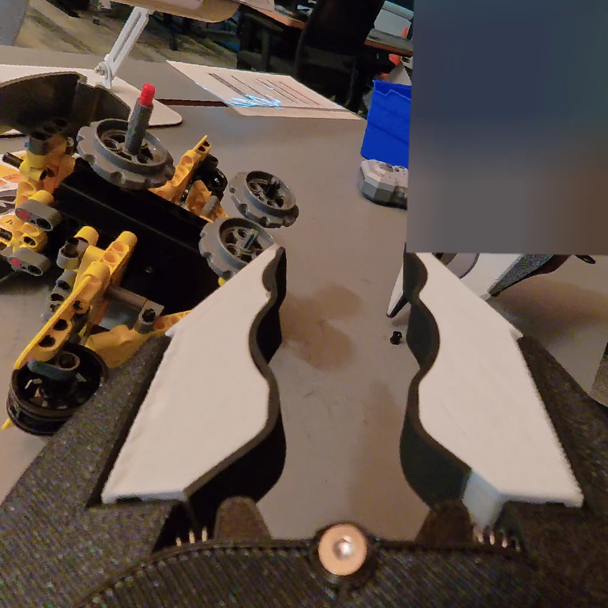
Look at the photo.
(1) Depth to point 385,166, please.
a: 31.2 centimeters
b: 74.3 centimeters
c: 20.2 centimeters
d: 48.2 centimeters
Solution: d
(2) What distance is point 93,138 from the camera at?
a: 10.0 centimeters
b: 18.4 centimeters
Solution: b
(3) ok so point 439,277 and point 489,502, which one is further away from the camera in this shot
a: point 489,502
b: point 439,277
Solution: b
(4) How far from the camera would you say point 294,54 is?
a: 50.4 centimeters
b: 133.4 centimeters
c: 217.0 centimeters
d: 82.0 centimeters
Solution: c
